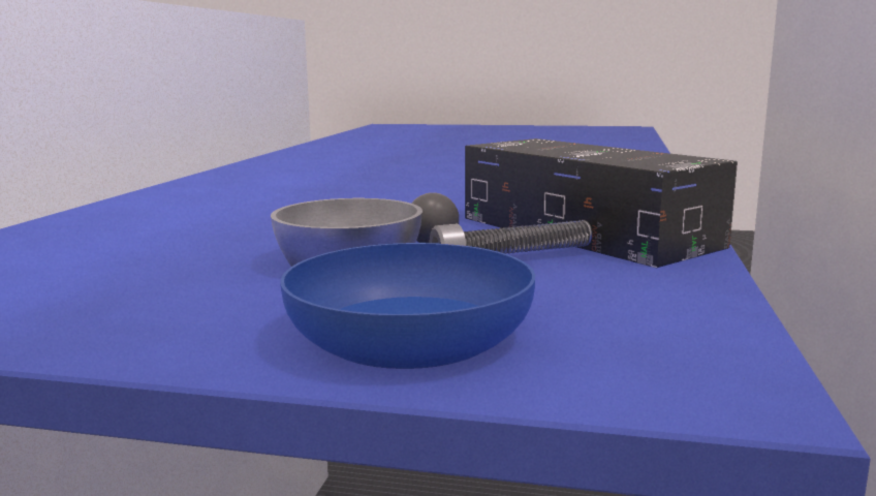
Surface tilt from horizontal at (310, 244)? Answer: 77°.
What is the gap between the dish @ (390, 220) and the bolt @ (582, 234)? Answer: 0.8 centimetres.
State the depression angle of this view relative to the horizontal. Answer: 14°.
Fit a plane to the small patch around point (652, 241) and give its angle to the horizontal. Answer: 90°.
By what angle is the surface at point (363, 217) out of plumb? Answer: 15°.
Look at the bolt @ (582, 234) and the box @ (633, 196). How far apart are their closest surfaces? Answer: 0.4 centimetres.
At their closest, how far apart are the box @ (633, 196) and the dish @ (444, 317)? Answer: 14.5 centimetres.
